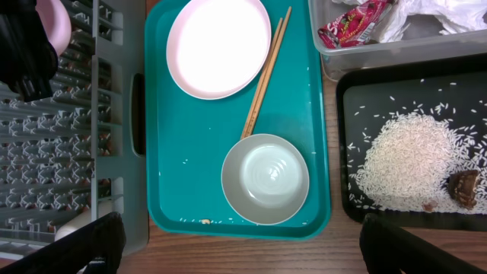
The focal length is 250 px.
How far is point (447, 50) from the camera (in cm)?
25.3
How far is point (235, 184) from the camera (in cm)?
36.6
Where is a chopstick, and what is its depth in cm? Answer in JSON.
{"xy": [269, 64], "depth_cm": 37.9}
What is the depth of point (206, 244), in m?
0.404
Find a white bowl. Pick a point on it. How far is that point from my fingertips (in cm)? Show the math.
Where the fingertips would meet: pixel (240, 226), depth ≈ 9.5 cm
White bowl: pixel (264, 170), depth ≈ 37.0 cm
Ahead = object depth - fingertip depth = 37.0 - 9.5 = 27.5 cm
Right of the fingertips ≈ 3.5 cm
Down from the fingertips ≈ 1.6 cm
Distance = √(ahead² + right² + down²) = √(27.5² + 3.5² + 1.6²) = 27.8 cm
